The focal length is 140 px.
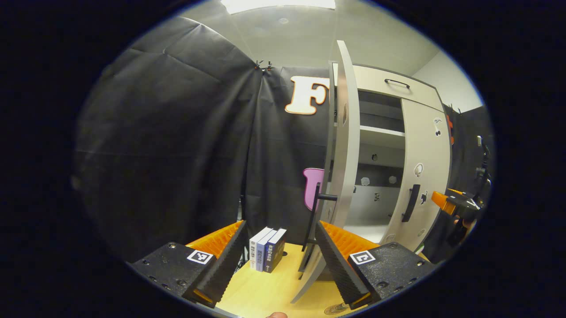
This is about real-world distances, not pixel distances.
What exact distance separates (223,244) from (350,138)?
0.592 ft

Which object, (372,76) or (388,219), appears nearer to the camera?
(372,76)

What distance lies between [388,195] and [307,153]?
48.7 centimetres

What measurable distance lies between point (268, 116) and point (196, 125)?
0.419 m

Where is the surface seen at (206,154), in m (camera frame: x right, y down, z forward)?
(-0.278, -0.028, 0.464)

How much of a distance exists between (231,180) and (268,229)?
0.987ft

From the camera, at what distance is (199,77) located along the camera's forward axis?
34.6cm

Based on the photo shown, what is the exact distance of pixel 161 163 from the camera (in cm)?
29.1

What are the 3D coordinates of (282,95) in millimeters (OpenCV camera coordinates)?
(0, -429, 731)

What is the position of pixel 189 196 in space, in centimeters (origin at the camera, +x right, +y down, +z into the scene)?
(-32.4, 13.9, 40.0)

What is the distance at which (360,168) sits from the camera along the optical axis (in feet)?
1.964

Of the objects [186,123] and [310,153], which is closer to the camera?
[186,123]

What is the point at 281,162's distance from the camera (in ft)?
2.394

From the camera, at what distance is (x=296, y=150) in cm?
71.6

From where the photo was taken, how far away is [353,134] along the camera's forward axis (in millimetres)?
152

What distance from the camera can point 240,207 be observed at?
71.0 centimetres

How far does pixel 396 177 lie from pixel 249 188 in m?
0.759

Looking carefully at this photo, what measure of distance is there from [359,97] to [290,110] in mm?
381

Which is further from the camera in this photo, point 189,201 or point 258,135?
point 258,135

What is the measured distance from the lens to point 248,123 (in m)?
0.660

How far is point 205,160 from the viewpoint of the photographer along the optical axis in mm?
466
